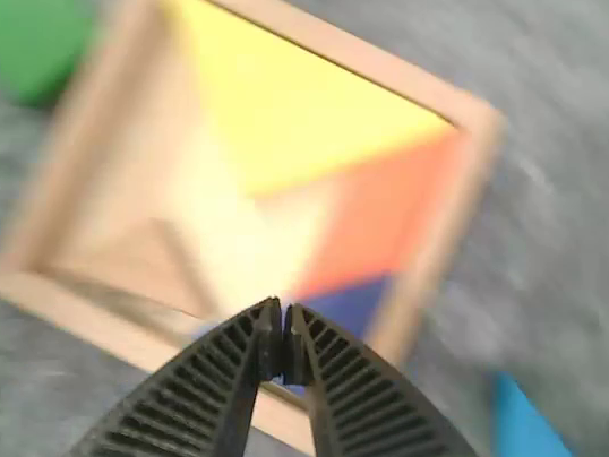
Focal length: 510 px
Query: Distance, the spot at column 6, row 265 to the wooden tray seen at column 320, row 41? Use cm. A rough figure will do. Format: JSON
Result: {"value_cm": 12}
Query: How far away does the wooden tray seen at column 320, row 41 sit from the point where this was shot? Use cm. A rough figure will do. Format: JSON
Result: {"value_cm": 16}
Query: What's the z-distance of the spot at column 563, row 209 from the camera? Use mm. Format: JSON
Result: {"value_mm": 169}
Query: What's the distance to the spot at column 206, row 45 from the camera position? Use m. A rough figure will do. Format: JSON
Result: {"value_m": 0.16}
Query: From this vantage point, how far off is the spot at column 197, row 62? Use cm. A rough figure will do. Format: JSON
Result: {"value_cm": 16}
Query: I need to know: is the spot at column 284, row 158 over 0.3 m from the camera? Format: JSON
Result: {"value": false}
